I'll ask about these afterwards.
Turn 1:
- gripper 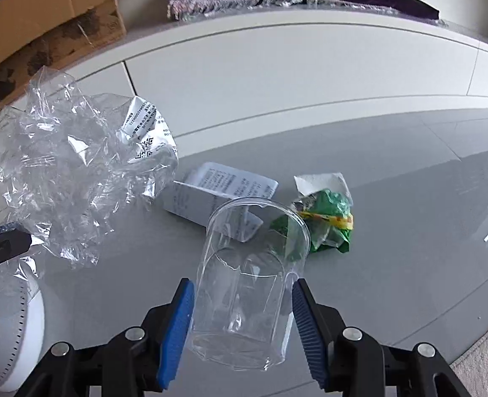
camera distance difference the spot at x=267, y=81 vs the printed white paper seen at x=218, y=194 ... 74 mm
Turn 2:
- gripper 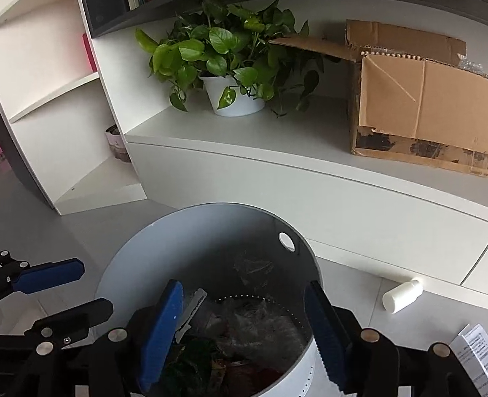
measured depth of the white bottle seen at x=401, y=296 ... 392 mm
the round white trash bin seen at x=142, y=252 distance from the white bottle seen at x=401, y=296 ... 443 mm
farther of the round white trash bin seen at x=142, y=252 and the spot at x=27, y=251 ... the spot at x=27, y=251
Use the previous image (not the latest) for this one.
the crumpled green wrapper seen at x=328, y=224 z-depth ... 289 mm
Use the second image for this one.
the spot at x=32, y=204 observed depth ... 985 mm
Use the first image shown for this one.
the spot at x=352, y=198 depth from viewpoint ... 381 mm
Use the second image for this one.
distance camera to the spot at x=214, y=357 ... 273 mm
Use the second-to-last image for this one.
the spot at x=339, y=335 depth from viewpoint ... 73 mm
